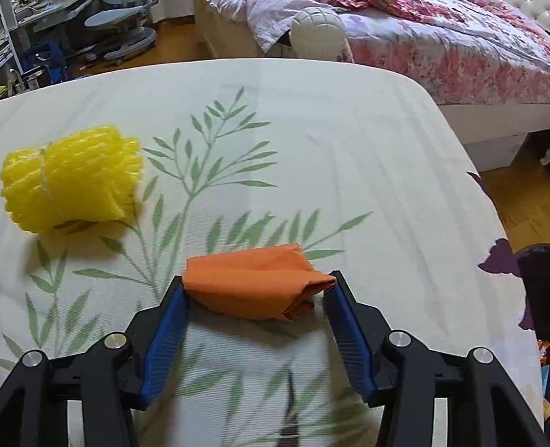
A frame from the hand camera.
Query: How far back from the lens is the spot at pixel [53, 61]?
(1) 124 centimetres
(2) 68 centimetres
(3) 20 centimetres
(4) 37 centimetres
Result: (1) 124 centimetres
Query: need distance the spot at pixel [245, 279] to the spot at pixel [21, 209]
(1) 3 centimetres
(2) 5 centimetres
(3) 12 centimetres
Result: (3) 12 centimetres
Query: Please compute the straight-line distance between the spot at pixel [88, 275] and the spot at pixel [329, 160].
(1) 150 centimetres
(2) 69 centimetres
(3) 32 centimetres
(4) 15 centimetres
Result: (4) 15 centimetres
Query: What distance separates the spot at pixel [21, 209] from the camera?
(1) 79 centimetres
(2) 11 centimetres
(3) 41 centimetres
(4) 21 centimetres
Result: (2) 11 centimetres
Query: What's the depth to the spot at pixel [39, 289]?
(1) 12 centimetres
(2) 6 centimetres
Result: (1) 12 centimetres
